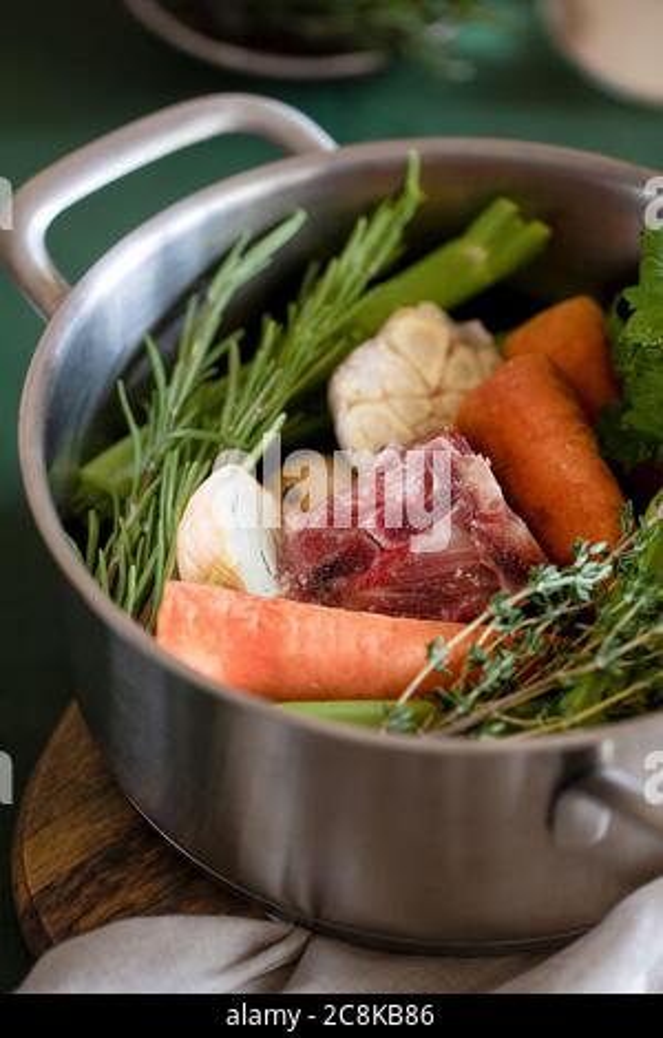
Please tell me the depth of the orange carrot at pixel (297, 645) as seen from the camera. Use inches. That's 30.8 inches.
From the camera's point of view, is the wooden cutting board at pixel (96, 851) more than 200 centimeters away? No.
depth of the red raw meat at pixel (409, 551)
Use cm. I'd say 81.3 centimeters.
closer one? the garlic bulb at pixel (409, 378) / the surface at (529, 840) The surface at (529, 840) sits closer.
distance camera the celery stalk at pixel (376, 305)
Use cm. I'd say 91.9 centimeters.
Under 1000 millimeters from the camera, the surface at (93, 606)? Yes.
